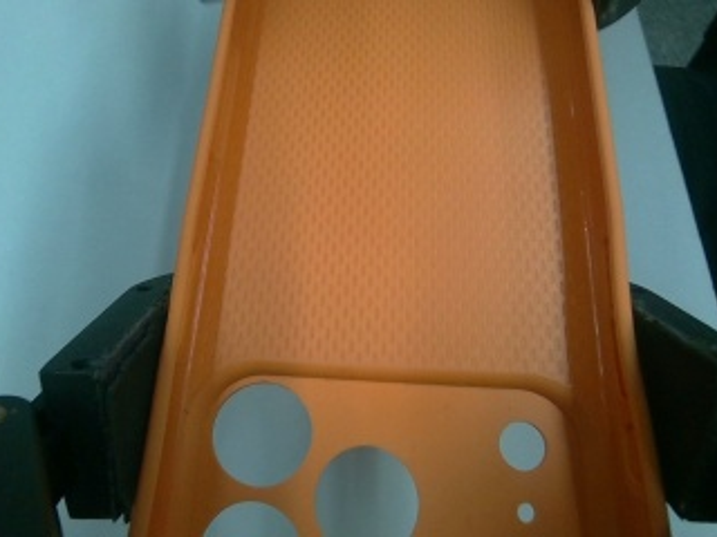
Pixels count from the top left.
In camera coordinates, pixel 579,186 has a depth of 9 cm.
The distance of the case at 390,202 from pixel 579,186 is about 3 cm.
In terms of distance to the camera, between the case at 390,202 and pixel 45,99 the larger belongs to pixel 45,99.
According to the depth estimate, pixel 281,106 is 10 cm from the camera.
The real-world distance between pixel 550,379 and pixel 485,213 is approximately 3 cm.
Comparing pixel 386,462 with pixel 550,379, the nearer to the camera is pixel 550,379.
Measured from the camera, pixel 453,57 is 10 cm away.
